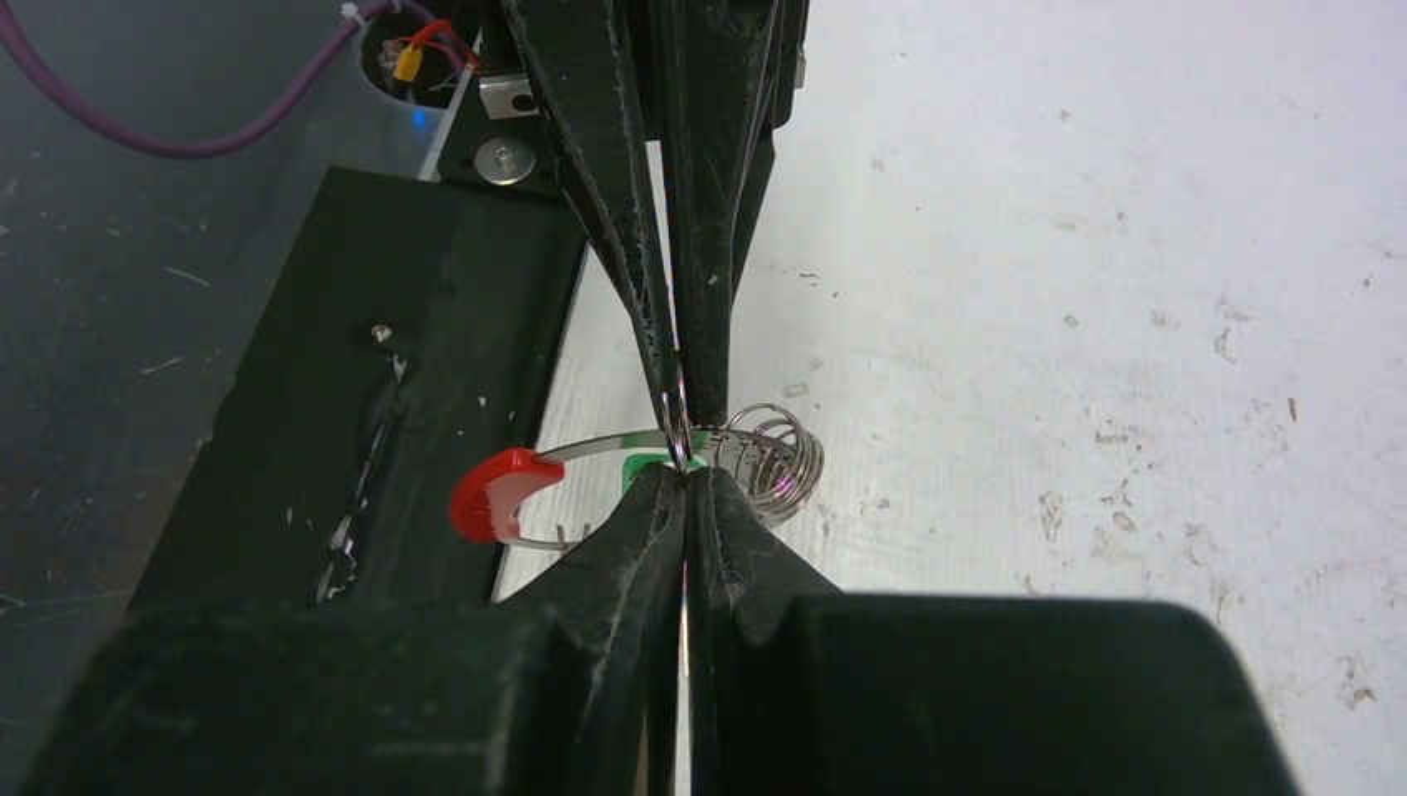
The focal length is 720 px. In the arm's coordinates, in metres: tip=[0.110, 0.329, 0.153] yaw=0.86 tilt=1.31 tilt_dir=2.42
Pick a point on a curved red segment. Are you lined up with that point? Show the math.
Curved red segment: pixel (510, 473)
Going straight down, the gripper lands at: (669, 603)
Gap right in the picture ≈ -0.039 m
Gap up in the picture ≈ 0.007 m
Picture right, in the arm's axes = (cos(yaw), sin(yaw)) = (cos(0.86), sin(0.86)) = (0.652, 0.758)
Picture up, in the arm's axes = (-sin(yaw), cos(yaw)) = (-0.758, 0.652)
Move = gap right × picture right + gap up × picture up = -0.039 × (0.652, 0.758) + 0.007 × (-0.758, 0.652) = (-0.031, -0.025) m
New position = tip + move = (0.110, 0.329) + (-0.031, -0.025) = (0.079, 0.304) m
Length of the move = √((-0.031)² + (-0.025)²) = 0.040 m
Lined up (within 0.02 m)? 0.040 ≥ 0.02, so no
